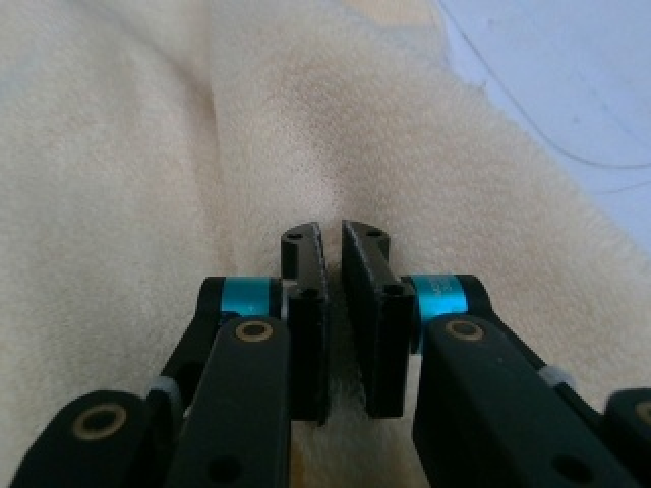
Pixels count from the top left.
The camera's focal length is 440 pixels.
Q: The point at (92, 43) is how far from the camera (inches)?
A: Approx. 6.3 inches.
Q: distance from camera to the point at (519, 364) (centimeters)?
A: Approx. 6.4 centimeters.
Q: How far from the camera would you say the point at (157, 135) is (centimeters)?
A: Approx. 15.1 centimeters.
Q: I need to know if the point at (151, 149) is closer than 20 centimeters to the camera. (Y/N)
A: Y.
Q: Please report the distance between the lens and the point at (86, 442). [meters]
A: Approx. 0.050 meters.
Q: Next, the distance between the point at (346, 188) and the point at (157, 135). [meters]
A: Approx. 0.073 meters.
